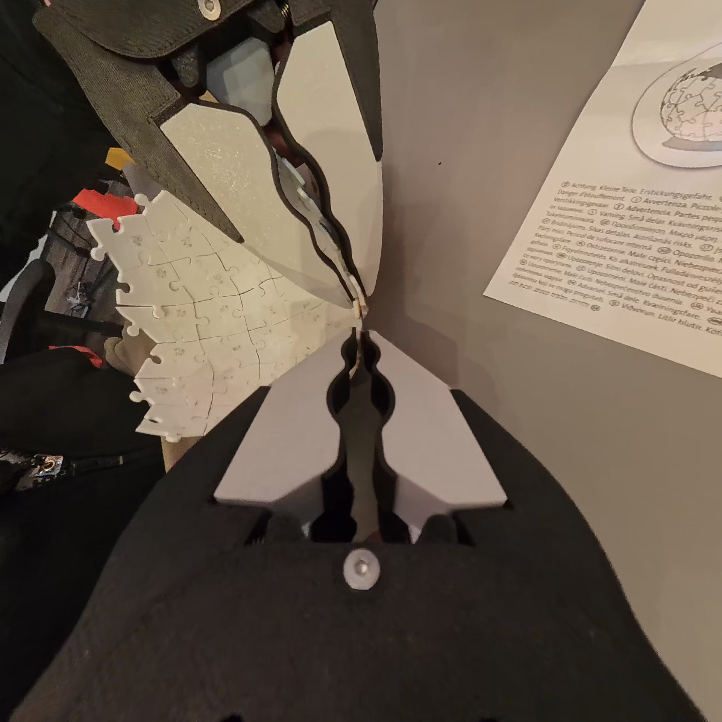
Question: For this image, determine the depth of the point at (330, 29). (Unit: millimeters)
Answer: 95 mm

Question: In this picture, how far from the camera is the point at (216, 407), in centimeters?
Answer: 16.9 cm

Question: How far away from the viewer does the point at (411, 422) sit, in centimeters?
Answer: 8.3 cm

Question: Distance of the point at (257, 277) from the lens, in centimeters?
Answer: 18.2 cm

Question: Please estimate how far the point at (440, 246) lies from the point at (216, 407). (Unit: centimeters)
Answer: 14.9 cm

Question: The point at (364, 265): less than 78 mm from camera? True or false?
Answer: false

